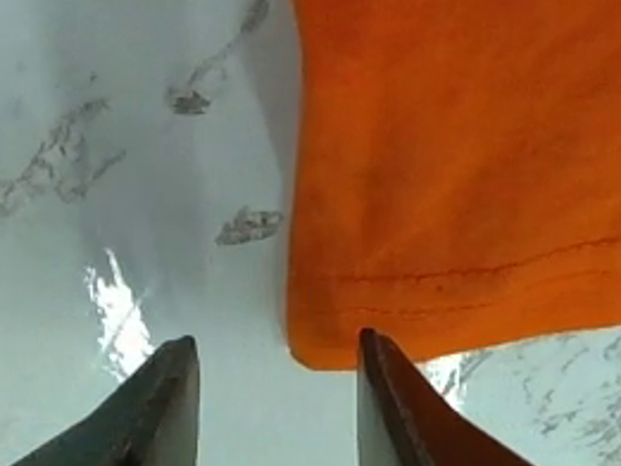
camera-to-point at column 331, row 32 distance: 0.125 m
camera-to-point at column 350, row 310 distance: 0.157 m
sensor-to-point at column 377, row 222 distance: 0.147 m
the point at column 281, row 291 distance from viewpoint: 0.157 m
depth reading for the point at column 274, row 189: 0.144 m
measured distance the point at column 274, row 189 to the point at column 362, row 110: 0.020 m
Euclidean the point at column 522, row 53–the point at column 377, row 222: 0.034 m
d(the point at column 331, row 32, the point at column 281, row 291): 0.049 m
